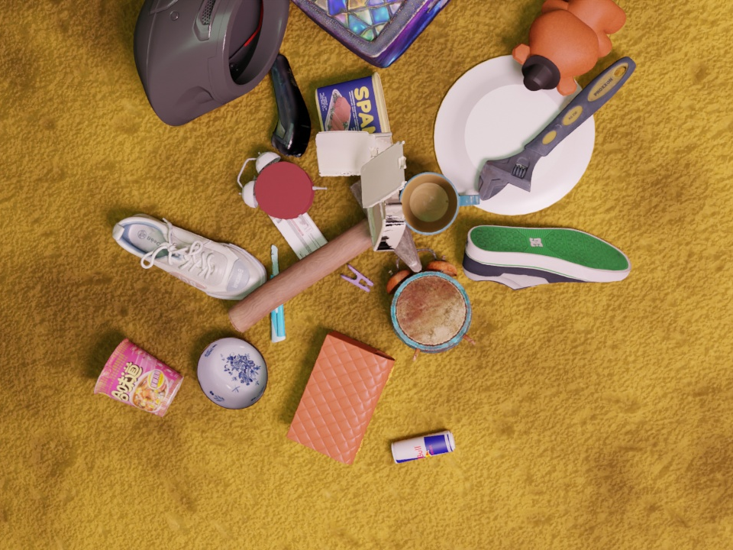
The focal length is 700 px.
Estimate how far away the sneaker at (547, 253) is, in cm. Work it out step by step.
Edge pixels: (462, 259), (631, 264)
Actual size across the view: about 24.2 cm
Size in the image = sqrt((631 - 462)^2 + (264 - 259)^2) = 169 px
Distance = focal length * actual size / size in the image = 700 * 24.2 / 169 = 100.2 cm
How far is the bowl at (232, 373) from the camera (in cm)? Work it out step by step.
Edge pixels: (232, 337), (232, 409)
Actual size across the view: about 11.2 cm
Size in the image = 409 - 337 = 72 px
Distance = focal length * actual size / size in the image = 700 * 11.2 / 72 = 108.9 cm
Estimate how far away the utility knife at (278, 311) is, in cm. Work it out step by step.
Edge pixels: (275, 245), (277, 342)
Actual size across the view: about 15.2 cm
Size in the image = sqrt((277 - 275)^2 + (342 - 245)^2) = 97 px
Distance = focal length * actual size / size in the image = 700 * 15.2 / 97 = 109.7 cm
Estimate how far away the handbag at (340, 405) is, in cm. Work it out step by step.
Edge pixels: (363, 343), (317, 451)
Actual size across the view: about 17.9 cm
Size in the image = sqrt((363 - 317)^2 + (451 - 343)^2) = 117 px
Distance = focal length * actual size / size in the image = 700 * 17.9 / 117 = 107.1 cm
